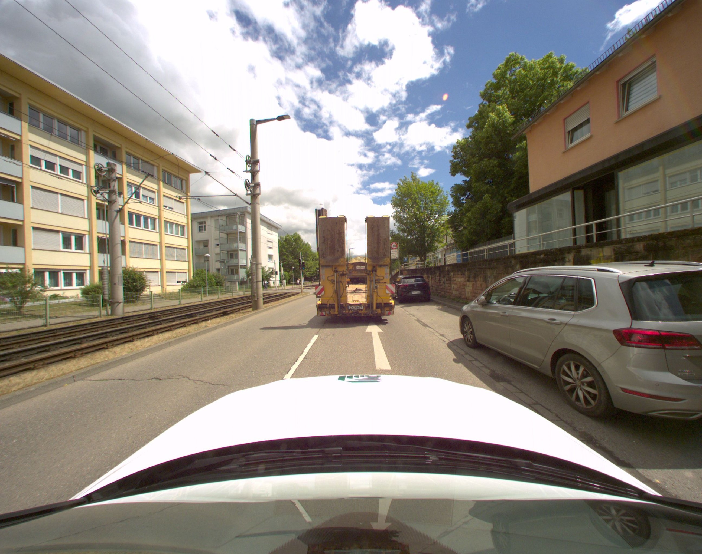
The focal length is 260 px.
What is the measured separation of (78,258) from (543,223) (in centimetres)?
2949

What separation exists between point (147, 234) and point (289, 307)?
68.3 feet

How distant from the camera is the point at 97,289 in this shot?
16.0m

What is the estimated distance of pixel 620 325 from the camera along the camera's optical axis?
8.02 ft

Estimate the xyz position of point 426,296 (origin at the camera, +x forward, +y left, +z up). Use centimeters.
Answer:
(1436, -384, -111)

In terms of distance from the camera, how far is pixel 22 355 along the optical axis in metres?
6.37

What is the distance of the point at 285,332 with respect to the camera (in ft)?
24.4

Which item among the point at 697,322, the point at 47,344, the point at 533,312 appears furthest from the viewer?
the point at 47,344

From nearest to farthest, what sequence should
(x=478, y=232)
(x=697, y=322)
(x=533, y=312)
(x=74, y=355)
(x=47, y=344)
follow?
(x=697, y=322) → (x=533, y=312) → (x=74, y=355) → (x=47, y=344) → (x=478, y=232)

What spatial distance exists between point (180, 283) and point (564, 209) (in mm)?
33466

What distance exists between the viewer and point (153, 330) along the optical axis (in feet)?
28.0

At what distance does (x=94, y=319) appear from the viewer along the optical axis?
1246 centimetres

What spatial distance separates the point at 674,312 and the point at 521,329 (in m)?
1.48

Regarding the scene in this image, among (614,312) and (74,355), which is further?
(74,355)

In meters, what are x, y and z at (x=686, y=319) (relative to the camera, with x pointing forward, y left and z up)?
(2.25, -2.83, -0.37)

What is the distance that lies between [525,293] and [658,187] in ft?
22.8

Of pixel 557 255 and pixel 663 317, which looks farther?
pixel 557 255

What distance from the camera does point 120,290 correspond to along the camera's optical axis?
1353 cm

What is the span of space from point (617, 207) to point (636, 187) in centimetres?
70

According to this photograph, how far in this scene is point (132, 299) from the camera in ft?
60.8

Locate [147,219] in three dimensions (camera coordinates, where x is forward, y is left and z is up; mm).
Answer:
(25293, 20081, 5304)

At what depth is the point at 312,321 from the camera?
9.15 metres

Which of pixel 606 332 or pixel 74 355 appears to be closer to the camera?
pixel 606 332
